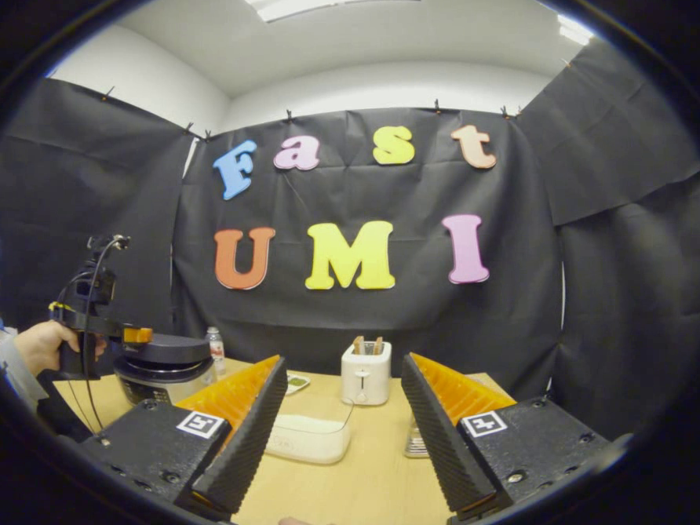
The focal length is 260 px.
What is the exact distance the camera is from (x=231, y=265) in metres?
1.013

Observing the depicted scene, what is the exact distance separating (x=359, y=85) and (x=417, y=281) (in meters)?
1.548

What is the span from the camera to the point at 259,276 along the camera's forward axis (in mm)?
1010

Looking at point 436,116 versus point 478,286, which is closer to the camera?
point 478,286

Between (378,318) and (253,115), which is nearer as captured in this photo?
(378,318)

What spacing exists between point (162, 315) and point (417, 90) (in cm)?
210.6

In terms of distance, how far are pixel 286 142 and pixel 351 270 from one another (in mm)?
825

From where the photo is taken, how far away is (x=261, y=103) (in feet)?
4.743

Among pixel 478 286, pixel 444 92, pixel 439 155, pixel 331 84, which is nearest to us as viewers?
pixel 478 286

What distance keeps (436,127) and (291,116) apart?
818mm

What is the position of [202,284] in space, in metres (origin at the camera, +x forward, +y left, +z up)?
(0.987, 0.663, -0.115)

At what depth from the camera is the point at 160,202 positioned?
102.8 centimetres

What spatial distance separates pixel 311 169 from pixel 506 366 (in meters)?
1.312

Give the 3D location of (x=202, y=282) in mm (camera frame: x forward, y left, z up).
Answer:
(990, 660, -102)

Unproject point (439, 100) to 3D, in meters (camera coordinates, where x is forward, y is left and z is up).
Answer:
(1.167, -0.559, 1.125)

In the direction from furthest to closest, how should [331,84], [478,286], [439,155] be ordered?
1. [331,84]
2. [439,155]
3. [478,286]

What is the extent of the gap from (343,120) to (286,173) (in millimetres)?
461

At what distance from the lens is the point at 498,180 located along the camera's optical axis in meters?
0.918

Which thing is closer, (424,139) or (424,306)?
(424,306)

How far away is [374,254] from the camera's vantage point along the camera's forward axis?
100.1 cm

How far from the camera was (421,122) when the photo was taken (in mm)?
1071

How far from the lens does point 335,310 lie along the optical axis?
3.219ft

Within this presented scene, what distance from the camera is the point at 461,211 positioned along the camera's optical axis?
95.6 centimetres
